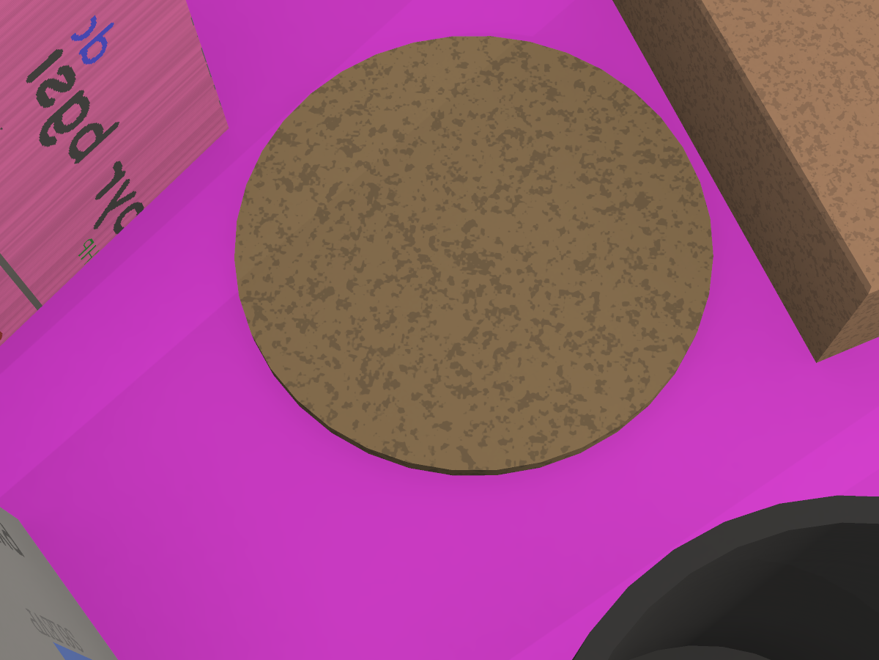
Operator: I'd like the distance from the camera to the spot at (94, 323).
Robot: Roughly 10.2in.
Operator: I'd like the distance from the camera to the coaster near (473, 255).
Robot: Roughly 10.2in.
Operator: I'd like the distance from the camera to the spot at (751, 271).
Robot: Roughly 10.3in.
Operator: I'd like the distance from the camera to the spot at (584, 408).
Robot: Roughly 9.7in.
Operator: I'd like the distance from the camera to the spot at (796, 139).
Robot: Roughly 9.1in.
